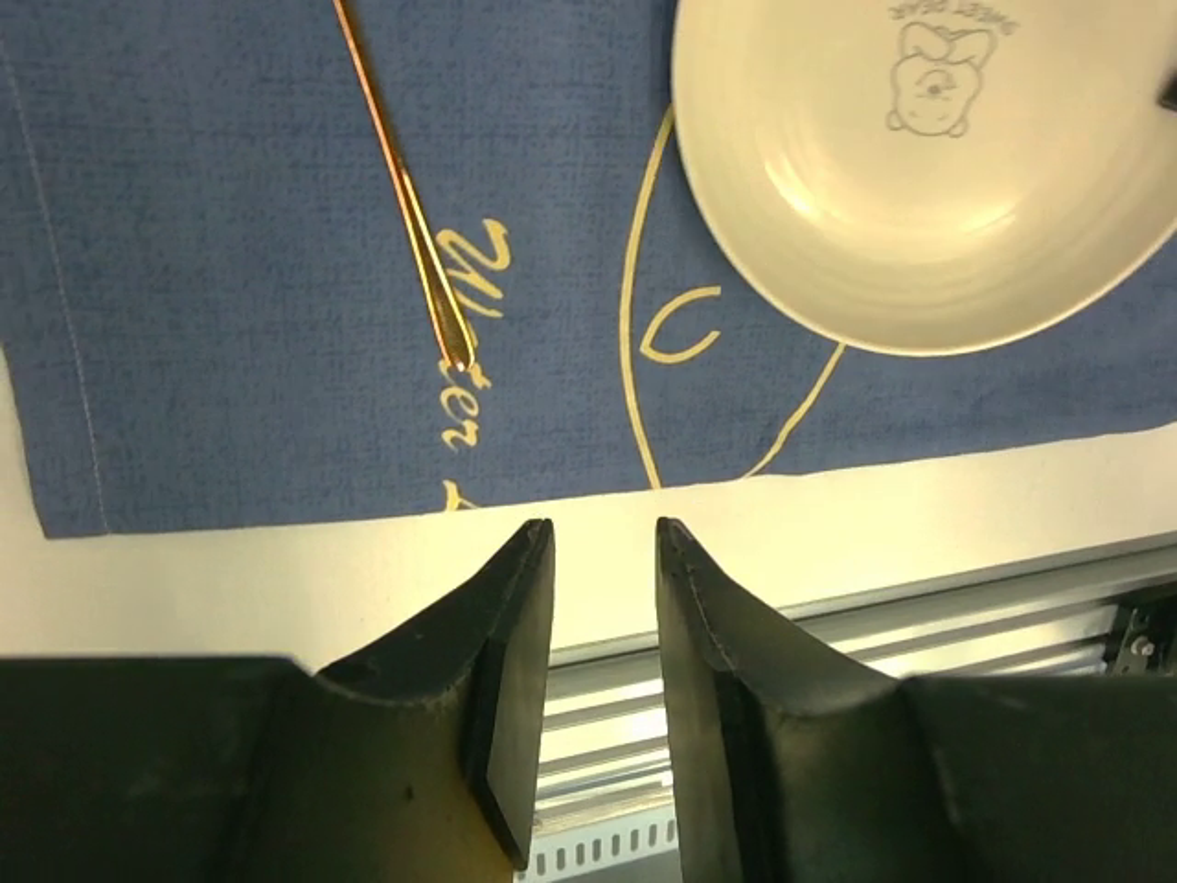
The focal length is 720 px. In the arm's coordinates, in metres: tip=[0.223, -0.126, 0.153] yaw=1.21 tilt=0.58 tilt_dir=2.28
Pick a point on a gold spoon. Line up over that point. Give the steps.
Gold spoon: pixel (455, 339)
Where the gripper would land: (498, 368)
Offset right in the image ≈ -0.015 m
Offset up in the image ≈ 0.012 m
Image right, in the arm's axes = (cos(yaw), sin(yaw)) = (cos(1.21), sin(1.21)) = (0.353, 0.936)
Image up, in the arm's axes = (-sin(yaw), cos(yaw)) = (-0.936, 0.353)
Move = offset right × image right + offset up × image up = -0.015 × (0.353, 0.936) + 0.012 × (-0.936, 0.353) = (-0.017, -0.010) m
New position = tip + move = (0.223, -0.126) + (-0.017, -0.010) = (0.206, -0.136) m
Distance to move = √((-0.017)² + (-0.010)²) = 0.01972 m
Lined up before moving (within 0.02 m)? 0.01972 < 0.02, so yes
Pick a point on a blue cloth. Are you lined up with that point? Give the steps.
Blue cloth: pixel (217, 341)
Where the gripper would land: (498, 368)
Offset right in the image ≈ -0.095 m
Offset up in the image ≈ 0.019 m
Image right, in the arm's axes = (cos(yaw), sin(yaw)) = (cos(1.21), sin(1.21)) = (0.353, 0.936)
Image up, in the arm's axes = (-sin(yaw), cos(yaw)) = (-0.936, 0.353)
Move = offset right × image right + offset up × image up = -0.095 × (0.353, 0.936) + 0.019 × (-0.936, 0.353) = (-0.051, -0.082) m
New position = tip + move = (0.223, -0.126) + (-0.051, -0.082) = (0.172, -0.208) m
Distance to move = √((-0.051)² + (-0.082)²) = 0.097 m
Lined up (within 0.02 m)? 0.097 ≥ 0.02, so no
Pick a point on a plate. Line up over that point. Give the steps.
Plate: pixel (929, 175)
Where the gripper would land: (498, 368)
Offset right in the image ≈ 0.167 m
Offset up in the image ≈ 0.067 m
Image right, in the arm's axes = (cos(yaw), sin(yaw)) = (cos(1.21), sin(1.21)) = (0.353, 0.936)
Image up, in the arm's axes = (-sin(yaw), cos(yaw)) = (-0.936, 0.353)
Move = offset right × image right + offset up × image up = 0.167 × (0.353, 0.936) + 0.067 × (-0.936, 0.353) = (-0.004, 0.180) m
New position = tip + move = (0.223, -0.126) + (-0.004, 0.180) = (0.219, 0.054) m
Distance to move = √((-0.004)² + 0.180²) = 0.180 m
Lined up before moving (within 0.02 m)? 0.180 ≥ 0.02, so no
